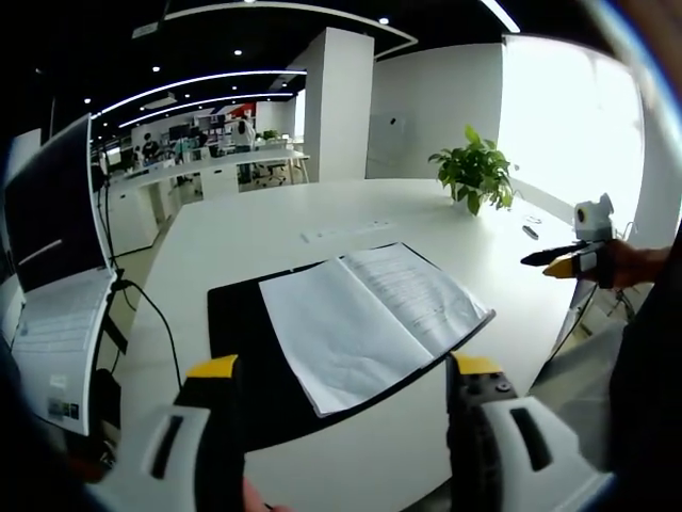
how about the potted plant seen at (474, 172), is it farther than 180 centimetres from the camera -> nope
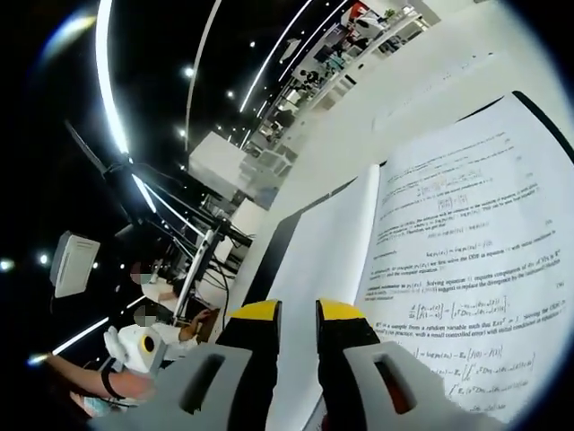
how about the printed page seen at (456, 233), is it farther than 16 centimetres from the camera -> nope
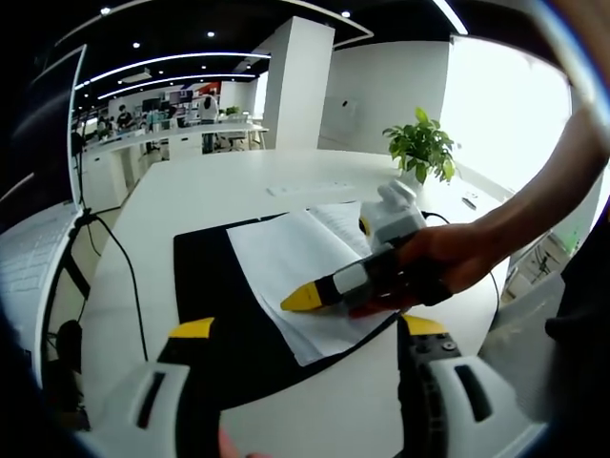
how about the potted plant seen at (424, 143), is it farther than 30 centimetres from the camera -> yep
